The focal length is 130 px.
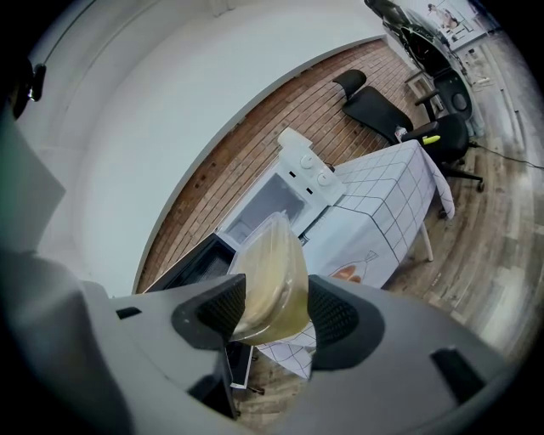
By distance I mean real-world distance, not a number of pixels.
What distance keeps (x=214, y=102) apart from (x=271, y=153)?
1.708 feet

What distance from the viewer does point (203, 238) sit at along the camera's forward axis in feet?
3.00

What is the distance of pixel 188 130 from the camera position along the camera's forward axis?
0.65 metres

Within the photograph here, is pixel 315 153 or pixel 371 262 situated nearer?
pixel 371 262

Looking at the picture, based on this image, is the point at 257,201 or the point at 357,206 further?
the point at 257,201

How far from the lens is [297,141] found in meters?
0.36

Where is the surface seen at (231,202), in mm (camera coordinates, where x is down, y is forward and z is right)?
(-87, 877, -308)

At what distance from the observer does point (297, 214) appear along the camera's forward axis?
19.60 inches

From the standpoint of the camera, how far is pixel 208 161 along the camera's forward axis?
2.692 ft

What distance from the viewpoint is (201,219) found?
889 mm

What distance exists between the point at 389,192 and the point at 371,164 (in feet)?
0.69

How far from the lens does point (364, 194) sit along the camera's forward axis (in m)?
0.32

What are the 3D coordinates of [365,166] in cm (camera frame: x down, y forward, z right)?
(-19.1, 42.4, 35.0)

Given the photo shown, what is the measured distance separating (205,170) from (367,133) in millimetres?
1311

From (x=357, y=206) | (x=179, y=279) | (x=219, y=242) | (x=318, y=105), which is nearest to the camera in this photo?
(x=179, y=279)

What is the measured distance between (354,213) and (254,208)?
36.3 cm

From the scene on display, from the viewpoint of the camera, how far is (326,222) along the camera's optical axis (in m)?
0.40

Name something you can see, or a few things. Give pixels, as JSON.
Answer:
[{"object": "container", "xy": [269, 281]}]
